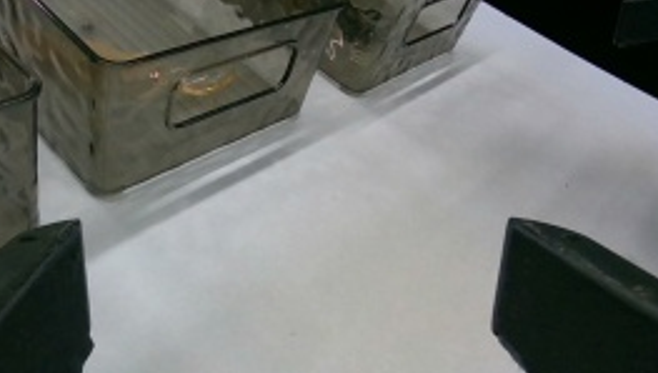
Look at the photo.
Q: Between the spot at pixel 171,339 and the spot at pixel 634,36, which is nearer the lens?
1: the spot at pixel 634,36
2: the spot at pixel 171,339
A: 2
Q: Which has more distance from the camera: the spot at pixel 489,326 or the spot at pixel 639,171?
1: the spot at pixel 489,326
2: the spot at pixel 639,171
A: 2
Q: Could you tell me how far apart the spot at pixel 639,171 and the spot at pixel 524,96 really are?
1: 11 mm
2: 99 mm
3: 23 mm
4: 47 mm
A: 2
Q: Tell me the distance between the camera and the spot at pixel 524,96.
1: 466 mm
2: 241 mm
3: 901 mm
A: 1
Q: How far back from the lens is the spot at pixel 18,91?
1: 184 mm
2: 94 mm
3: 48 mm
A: 1
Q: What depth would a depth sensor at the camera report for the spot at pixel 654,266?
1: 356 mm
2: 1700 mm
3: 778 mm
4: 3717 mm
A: 1
